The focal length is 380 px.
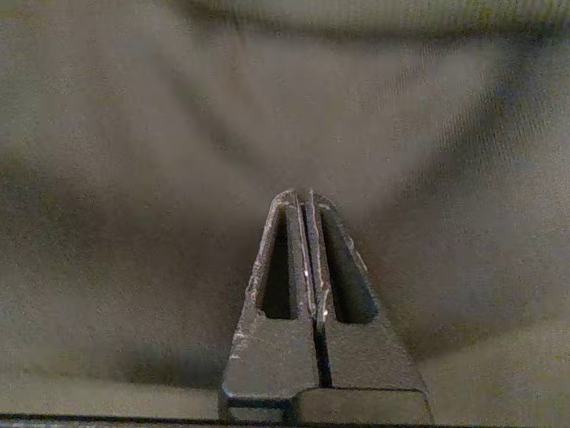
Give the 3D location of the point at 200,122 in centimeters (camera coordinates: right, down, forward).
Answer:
(-3.2, -3.5, 14.5)

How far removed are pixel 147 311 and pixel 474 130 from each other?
0.453ft

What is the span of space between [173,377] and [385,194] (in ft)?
0.337

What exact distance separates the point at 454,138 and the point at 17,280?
0.555 feet

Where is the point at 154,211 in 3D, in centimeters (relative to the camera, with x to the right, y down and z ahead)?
(-5.1, -0.1, 14.7)

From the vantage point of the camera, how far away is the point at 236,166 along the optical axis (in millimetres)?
151

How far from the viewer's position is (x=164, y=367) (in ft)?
0.445

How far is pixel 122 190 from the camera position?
142 millimetres

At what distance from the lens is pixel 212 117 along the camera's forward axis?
14.6 cm

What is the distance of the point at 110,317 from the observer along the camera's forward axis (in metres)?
0.141

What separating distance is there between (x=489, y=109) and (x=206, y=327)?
0.129 meters

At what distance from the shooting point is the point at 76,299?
0.141 metres

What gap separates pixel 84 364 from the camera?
137 mm

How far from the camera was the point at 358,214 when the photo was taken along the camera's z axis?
0.476ft

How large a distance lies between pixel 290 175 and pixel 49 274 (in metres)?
0.099

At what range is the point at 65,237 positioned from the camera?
5.48 inches

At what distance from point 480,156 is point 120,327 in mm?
148

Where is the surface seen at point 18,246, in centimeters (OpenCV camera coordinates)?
(-9.8, 1.2, 13.5)
